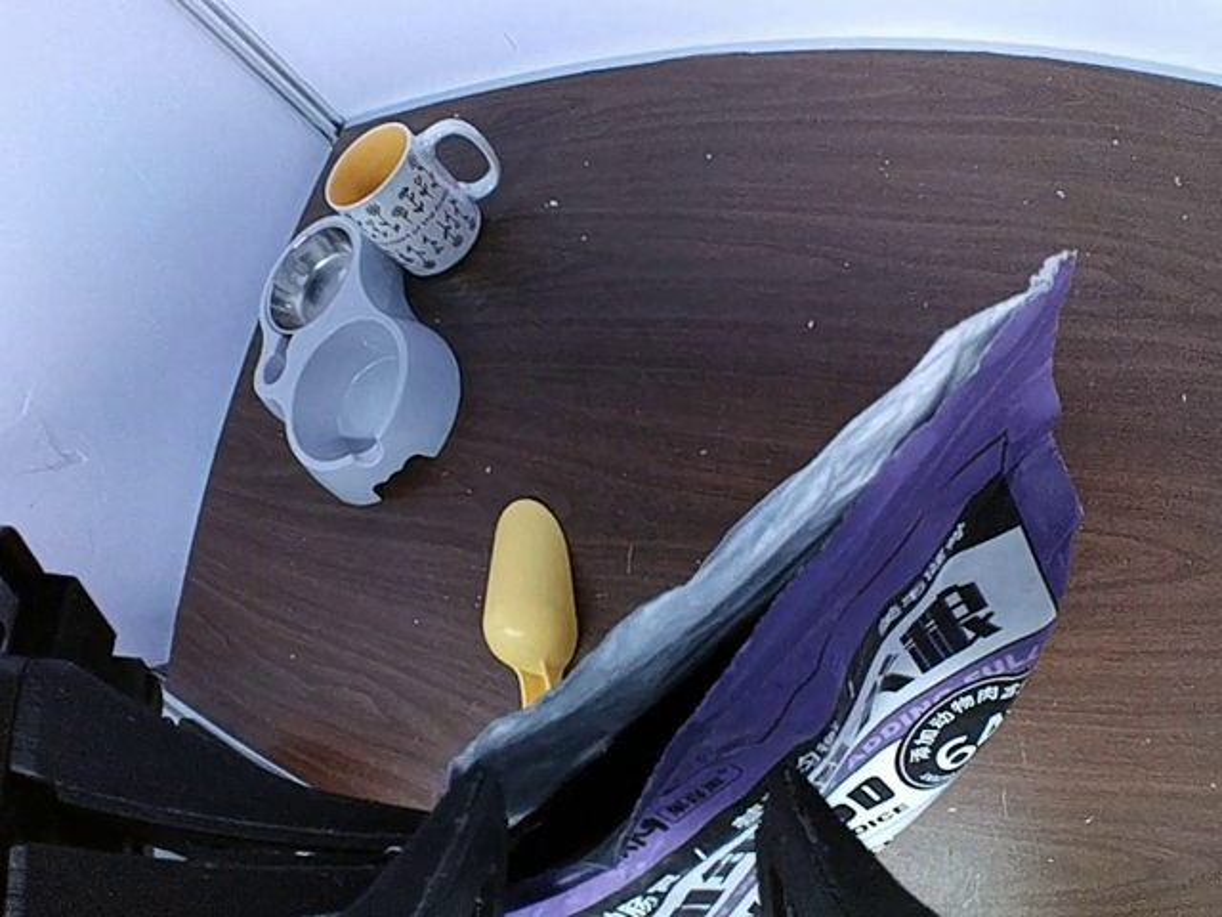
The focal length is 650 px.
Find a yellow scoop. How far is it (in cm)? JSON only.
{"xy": [527, 606], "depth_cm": 39.2}
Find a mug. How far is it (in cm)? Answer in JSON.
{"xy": [388, 182], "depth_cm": 44.1}
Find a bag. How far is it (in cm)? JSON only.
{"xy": [638, 755], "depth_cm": 9.4}
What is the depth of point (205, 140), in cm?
57.9
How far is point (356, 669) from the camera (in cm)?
46.4
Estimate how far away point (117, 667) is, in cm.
11.0
